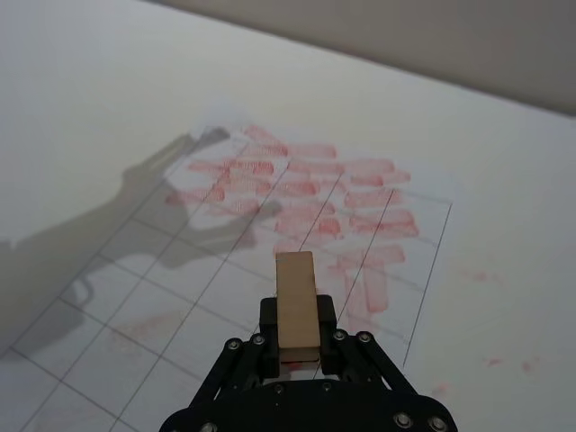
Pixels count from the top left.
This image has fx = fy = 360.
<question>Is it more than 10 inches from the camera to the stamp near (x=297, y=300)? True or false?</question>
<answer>false</answer>
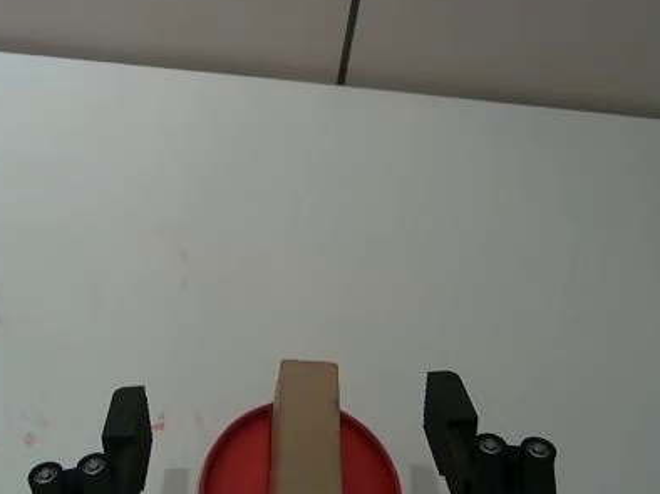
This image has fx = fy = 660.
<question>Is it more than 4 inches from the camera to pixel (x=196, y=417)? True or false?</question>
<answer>true</answer>
